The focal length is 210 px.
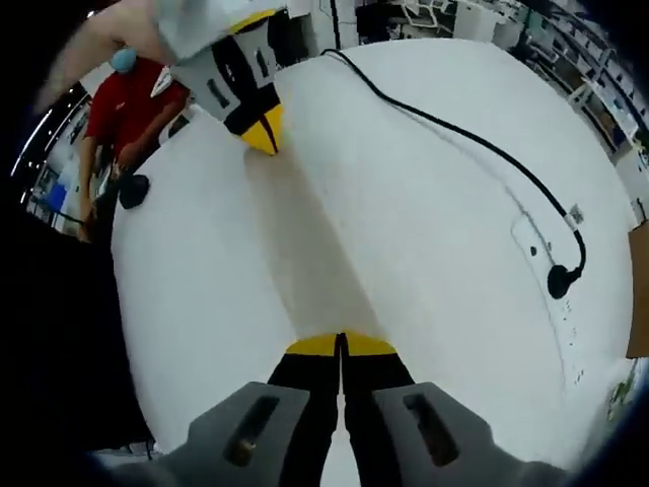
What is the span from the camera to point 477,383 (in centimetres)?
12.5

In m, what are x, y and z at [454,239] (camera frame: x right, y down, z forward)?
(0.108, 0.002, 0.174)

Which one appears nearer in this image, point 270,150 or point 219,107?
point 219,107

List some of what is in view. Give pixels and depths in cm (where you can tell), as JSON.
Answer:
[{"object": "red shirt", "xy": [128, 101]}, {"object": "cutlery case", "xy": [304, 249], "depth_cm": 19.3}]

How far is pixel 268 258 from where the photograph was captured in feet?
0.640

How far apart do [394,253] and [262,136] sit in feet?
0.503

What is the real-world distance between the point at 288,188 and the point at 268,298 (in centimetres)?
11.5

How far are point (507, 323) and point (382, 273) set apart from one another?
0.134 meters

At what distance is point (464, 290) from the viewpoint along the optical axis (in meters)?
0.158

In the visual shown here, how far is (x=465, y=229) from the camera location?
0.176 metres

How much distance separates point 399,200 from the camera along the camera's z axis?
0.196 metres

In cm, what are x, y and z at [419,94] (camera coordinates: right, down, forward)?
(12.4, -21.2, 25.0)

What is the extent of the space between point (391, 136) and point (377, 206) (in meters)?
0.097

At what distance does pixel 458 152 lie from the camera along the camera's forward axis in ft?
0.675

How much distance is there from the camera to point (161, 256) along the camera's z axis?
22.0 centimetres

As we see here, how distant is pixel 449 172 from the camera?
0.198m

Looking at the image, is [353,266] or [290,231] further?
[290,231]

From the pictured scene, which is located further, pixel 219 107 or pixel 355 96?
pixel 355 96
